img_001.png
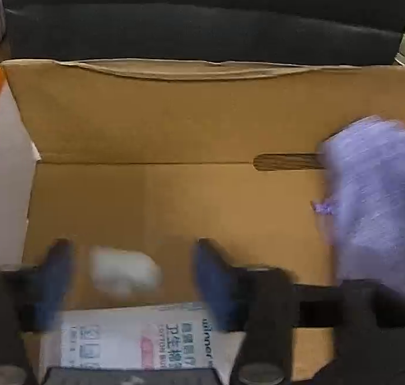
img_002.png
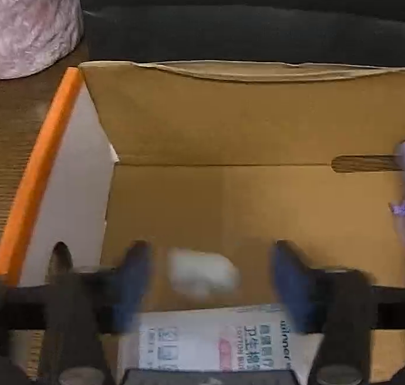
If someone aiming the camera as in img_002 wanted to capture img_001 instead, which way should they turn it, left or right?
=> right
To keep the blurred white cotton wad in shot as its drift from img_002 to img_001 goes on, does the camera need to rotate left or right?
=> left
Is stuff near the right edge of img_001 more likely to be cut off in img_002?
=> yes
